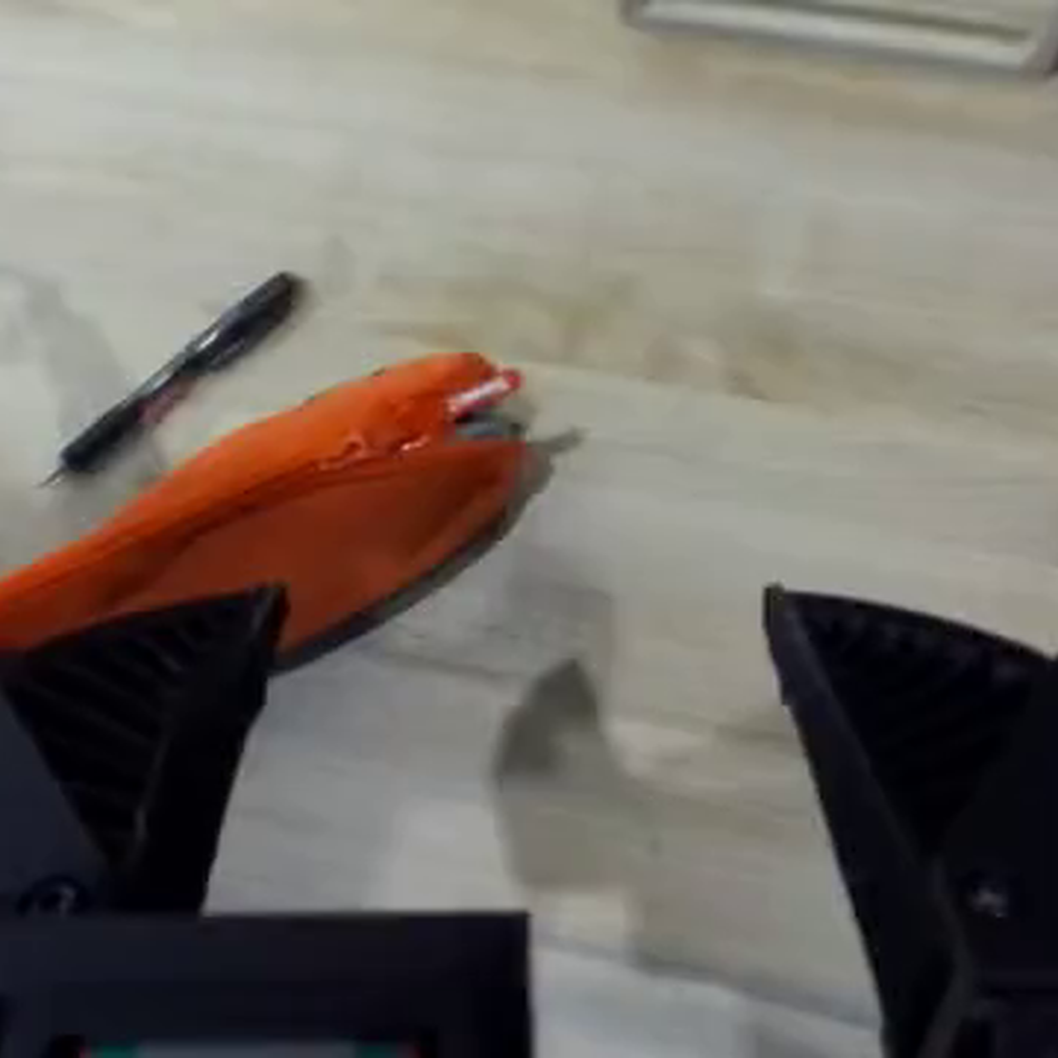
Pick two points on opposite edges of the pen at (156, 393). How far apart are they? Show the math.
True size ≈ 13.7 cm
Edge pixels: (47, 479), (298, 284)
Size in the image = √((298 - 47)² + (479 - 284)²) = 318 px
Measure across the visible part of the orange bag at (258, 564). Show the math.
True size ≈ 8.3 cm
Edge pixels: (194, 455), (304, 643)
Size in the image = √((304 - 194)² + (643 - 455)²) = 218 px
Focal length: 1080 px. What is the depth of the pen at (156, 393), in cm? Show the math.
Depth = focal length × true size / size in the image = 1080 × 13.7 / 318 = 46.5 cm
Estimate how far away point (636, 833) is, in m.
0.409
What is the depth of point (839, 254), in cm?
44.8
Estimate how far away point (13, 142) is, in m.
0.512
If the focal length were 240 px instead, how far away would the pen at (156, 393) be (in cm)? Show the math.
Depth = focal length × true size / size in the image = 240 × 13.7 / 318 = 10.3 cm
